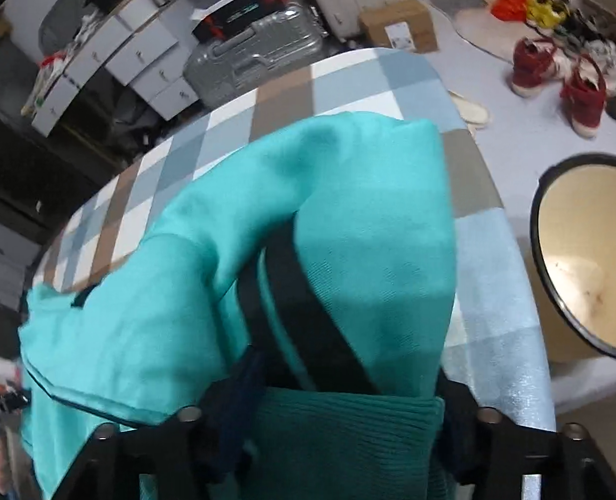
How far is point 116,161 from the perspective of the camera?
4.791ft

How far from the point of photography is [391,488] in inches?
2.63

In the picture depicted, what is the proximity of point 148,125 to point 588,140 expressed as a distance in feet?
5.45

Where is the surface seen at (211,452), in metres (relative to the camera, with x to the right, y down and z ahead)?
(-0.024, 0.047, 0.059)

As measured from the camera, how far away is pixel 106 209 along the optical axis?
350 mm

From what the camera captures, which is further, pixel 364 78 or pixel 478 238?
pixel 364 78

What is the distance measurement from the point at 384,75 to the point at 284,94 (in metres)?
0.09

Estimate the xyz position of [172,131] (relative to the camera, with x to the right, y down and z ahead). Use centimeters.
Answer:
(-65.6, -57.4, 130.7)

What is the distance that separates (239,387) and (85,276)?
339 mm

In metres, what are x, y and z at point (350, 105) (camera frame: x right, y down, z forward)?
(0.029, -0.108, 0.209)

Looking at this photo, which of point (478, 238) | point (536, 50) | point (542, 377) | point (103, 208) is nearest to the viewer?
point (542, 377)

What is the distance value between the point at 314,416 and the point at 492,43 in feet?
3.67

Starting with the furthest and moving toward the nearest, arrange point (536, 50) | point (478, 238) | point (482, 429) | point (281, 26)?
point (281, 26) → point (536, 50) → point (478, 238) → point (482, 429)

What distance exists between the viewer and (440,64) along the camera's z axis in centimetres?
75.5

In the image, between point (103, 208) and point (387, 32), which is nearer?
point (103, 208)

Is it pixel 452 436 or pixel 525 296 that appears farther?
pixel 525 296

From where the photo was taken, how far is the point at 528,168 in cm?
53.0

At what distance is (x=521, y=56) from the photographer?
49.3 cm

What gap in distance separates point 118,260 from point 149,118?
129.7cm

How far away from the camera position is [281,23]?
714 mm

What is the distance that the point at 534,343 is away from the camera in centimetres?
9.7

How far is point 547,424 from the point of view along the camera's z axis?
0.261 feet

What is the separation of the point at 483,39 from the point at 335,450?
114.8 centimetres
